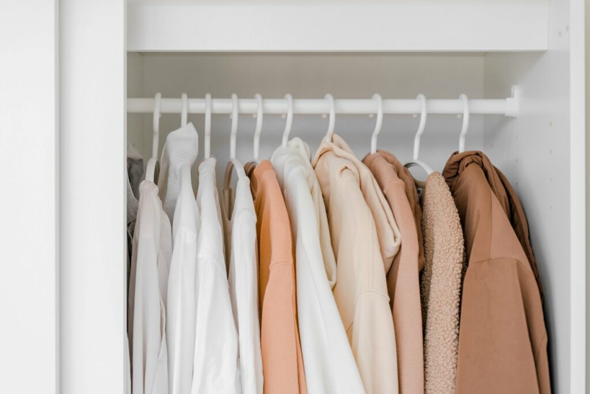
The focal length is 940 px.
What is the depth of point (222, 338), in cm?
140.8
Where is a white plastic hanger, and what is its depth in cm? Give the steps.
Pixel: (155, 142)
Edge pixels: (150, 181), (158, 93)
Size in the image = √((158 − 150)² + (181 − 93)²) = 88 px
Actual size ≈ 14.6 cm
Distance = focal length × actual size ÷ size in the image = 940 × 14.6 ÷ 88 = 156.0 cm
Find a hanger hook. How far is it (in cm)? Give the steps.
Pixel: (258, 125)
Edge pixels: (256, 159), (260, 93)
Size in the image = √((260 − 256)² + (159 − 93)²) = 66 px
Actual size ≈ 11.1 cm
Distance = focal length × actual size ÷ size in the image = 940 × 11.1 ÷ 66 = 158.1 cm
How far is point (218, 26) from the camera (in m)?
1.471
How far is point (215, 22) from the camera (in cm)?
147.1
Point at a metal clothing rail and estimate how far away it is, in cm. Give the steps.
Pixel: (324, 106)
Edge pixels: (127, 106), (516, 106)
Size in the image = 516 − 127 = 389 px
Actual size ≈ 65.9 cm
Distance = focal length × actual size ÷ size in the image = 940 × 65.9 ÷ 389 = 159.2 cm
